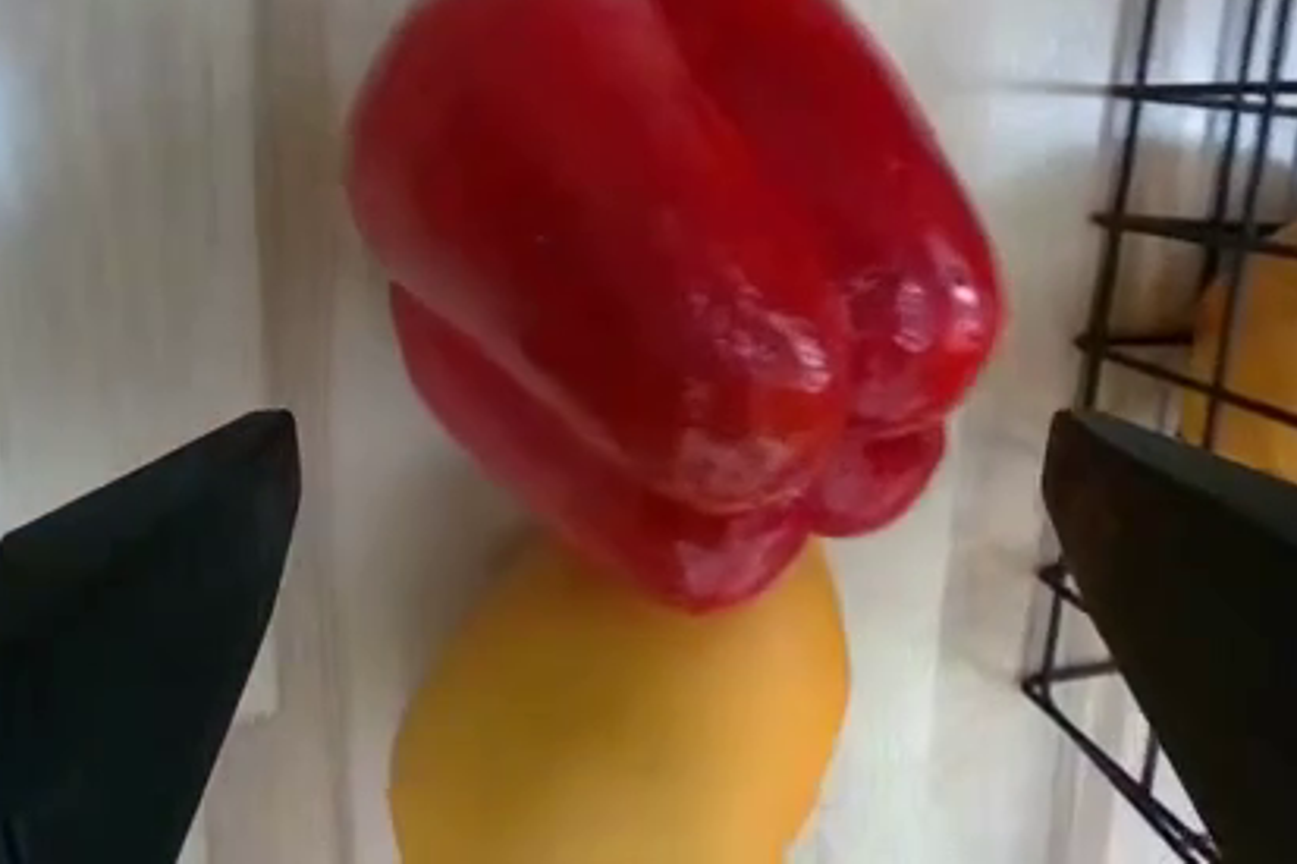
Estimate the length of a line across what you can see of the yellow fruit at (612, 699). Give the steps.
Physical size ≈ 6.1 cm
Opposite edges: (412, 699), (846, 699)
Apparent size = 846 − 412 = 434 px
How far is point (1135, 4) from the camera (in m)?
0.20
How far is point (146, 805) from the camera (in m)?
0.08
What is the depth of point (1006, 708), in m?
0.22
